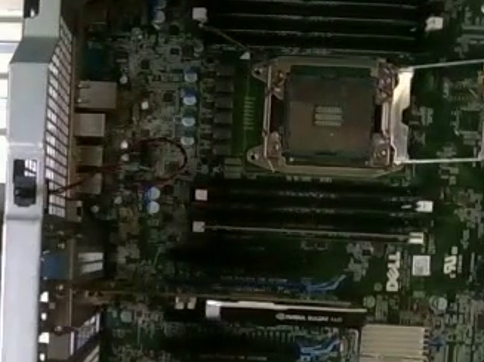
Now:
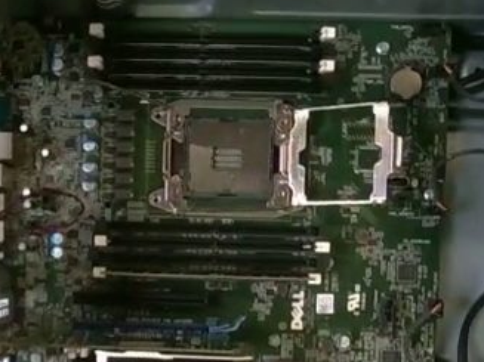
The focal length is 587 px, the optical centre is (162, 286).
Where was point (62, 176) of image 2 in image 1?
[159, 131]
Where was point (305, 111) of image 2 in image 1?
[410, 69]
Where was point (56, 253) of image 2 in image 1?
[152, 208]
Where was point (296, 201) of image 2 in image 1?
[398, 160]
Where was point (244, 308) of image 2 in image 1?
[340, 268]
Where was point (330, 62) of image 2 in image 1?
[439, 20]
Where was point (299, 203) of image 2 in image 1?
[401, 161]
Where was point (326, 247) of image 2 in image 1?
[429, 206]
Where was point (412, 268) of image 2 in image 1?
out of view
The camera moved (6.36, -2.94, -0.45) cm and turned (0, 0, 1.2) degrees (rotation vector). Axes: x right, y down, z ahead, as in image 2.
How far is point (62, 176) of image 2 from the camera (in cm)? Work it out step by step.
In image 1: (159, 131)
Lens distortion: small
With the camera's turn undone = (159, 131) rotated by (0, 0, -1.2) degrees = (156, 131)
Disparity in x = 156 - 62 = 94 px
Pixels from centre = 156 - 162 = -6 px
Depth = (focal length * move right - pixels from centre * move ahead) / disparity = (587 * 6.36 - (-6) * (-0.45)) / 94 = (3733.32 - 2.7) / 94 = 3730.62 / 94 = 39.7 cm
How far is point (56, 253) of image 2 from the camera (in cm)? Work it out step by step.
In image 1: (152, 208)
Lens distortion: small
With the camera's turn undone = (152, 208) rotated by (0, 0, -1.2) degrees = (150, 208)
Disparity in x = 150 - 56 = 94 px
Pixels from centre = 150 - 162 = -12 px
Depth = (focal length * move right - pixels from centre * move ahead) / disparity = (587 * 6.36 - (-12) * (-0.45)) / 94 = (3733.32 - 5.4) / 94 = 3727.92 / 94 = 39.7 cm
